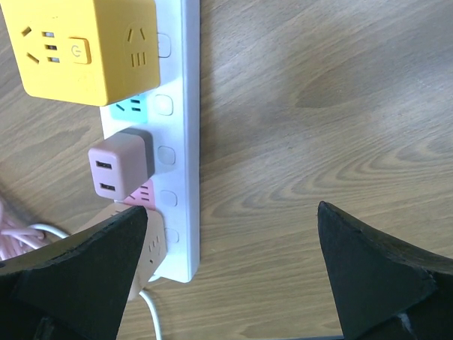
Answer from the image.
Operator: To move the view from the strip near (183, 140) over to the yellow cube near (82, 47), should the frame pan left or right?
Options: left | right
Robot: left
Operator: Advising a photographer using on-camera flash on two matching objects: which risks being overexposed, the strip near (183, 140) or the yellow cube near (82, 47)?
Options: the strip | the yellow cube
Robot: the yellow cube
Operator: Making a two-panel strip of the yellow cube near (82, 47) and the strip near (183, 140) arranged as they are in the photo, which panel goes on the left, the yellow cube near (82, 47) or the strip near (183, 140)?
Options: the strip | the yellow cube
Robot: the yellow cube
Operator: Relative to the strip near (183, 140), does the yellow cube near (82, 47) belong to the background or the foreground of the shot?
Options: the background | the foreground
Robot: the foreground
